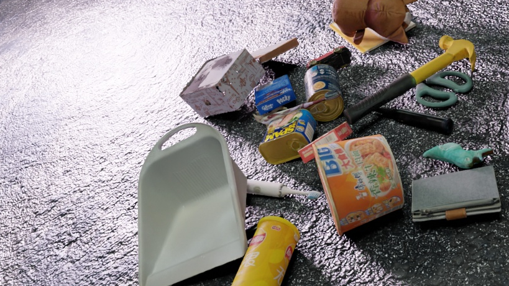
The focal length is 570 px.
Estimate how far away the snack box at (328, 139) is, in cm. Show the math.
Endpoints: (301, 157), (350, 126)
True span ≈ 10.5 cm
Apparent span = sqrt((350 - 301)^2 + (157 - 126)^2) = 58 px
Depth = focal length * true span / apparent span = 570 * 10.5 / 58 = 103.2 cm
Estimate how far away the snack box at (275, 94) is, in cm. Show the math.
Endpoints: (255, 103), (292, 87)
True span ≈ 8.9 cm
Apparent span = sqrt((292 - 255)^2 + (103 - 87)^2) = 40 px
Depth = focal length * true span / apparent span = 570 * 8.9 / 40 = 126.8 cm
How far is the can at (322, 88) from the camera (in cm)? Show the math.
Endpoints: (316, 64), (328, 121)
True span ≈ 12.1 cm
Apparent span = sqrt((328 - 316)^2 + (121 - 64)^2) = 58 px
Depth = focal length * true span / apparent span = 570 * 12.1 / 58 = 118.9 cm
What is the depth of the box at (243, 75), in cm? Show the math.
Endpoints: (180, 94), (297, 41)
True span ≈ 30.5 cm
Apparent span = sqrt((297 - 180)^2 + (94 - 41)^2) = 128 px
Depth = focal length * true span / apparent span = 570 * 30.5 / 128 = 135.8 cm
